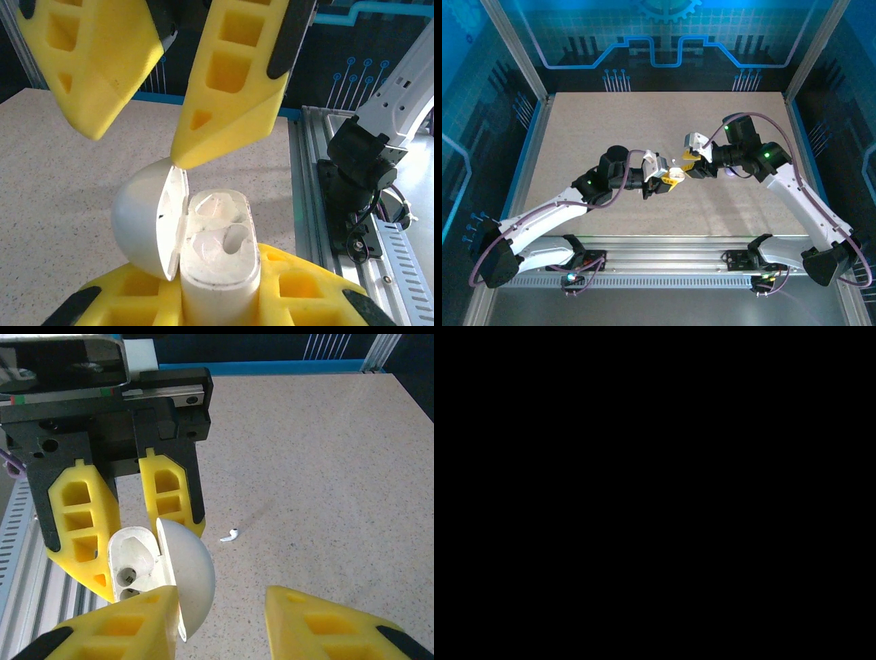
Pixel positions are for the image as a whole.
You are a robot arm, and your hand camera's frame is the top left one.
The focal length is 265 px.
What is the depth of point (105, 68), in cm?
8.6
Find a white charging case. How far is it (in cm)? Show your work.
Position in the image: (203, 238)
Endpoints: (135, 175), (256, 299)
Apparent size = √((256 - 135)² + (299 - 175)²) = 173 px
Physical size ≈ 4.3 cm
Depth = focal length × physical size / apparent size = 265 × 4.3 / 173 = 6.6 cm
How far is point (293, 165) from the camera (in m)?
0.53
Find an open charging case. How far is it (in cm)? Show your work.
Position in the image: (217, 258)
Endpoints: (133, 175), (256, 297)
Apparent size = √((256 - 133)² + (297 - 175)²) = 173 px
Physical size ≈ 4.3 cm
Depth = focal length × physical size / apparent size = 265 × 4.3 / 173 = 6.6 cm
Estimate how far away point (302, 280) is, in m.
0.07
